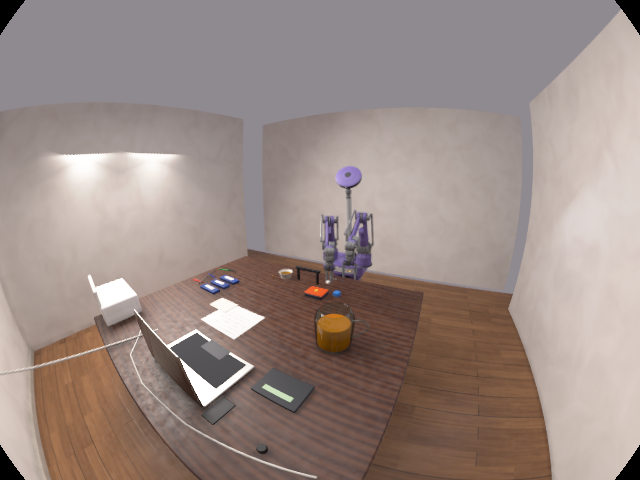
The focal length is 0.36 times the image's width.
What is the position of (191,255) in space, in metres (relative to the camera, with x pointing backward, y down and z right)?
(-3.519, 0.267, -2.215)

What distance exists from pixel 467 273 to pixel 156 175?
17.360 feet

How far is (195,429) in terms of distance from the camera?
0.60m

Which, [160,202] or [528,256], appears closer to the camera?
[528,256]

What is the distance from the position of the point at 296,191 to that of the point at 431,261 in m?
2.97

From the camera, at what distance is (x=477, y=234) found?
3181mm

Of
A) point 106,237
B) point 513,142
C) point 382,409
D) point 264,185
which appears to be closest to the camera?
point 382,409

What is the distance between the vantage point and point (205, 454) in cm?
50.5

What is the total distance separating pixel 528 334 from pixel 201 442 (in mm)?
3094

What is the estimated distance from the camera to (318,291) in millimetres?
1814

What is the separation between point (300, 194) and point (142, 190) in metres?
3.00

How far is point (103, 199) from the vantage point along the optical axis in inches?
80.28

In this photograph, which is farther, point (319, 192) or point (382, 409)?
point (319, 192)

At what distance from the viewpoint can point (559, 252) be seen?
136.6 cm

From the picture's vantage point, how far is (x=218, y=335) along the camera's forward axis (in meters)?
1.26

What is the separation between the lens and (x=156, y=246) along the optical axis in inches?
114.19

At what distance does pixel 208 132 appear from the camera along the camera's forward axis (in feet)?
11.20

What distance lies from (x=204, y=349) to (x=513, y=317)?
3576 millimetres

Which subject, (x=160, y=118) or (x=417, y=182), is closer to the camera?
(x=160, y=118)

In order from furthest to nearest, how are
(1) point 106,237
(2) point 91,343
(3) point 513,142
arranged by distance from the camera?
(3) point 513,142
(1) point 106,237
(2) point 91,343

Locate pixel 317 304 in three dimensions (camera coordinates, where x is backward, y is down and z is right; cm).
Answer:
(-168.8, 48.8, -1.9)

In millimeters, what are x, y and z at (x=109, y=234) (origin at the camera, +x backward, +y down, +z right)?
(-2183, -75, -2862)

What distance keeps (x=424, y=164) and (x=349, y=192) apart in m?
2.11
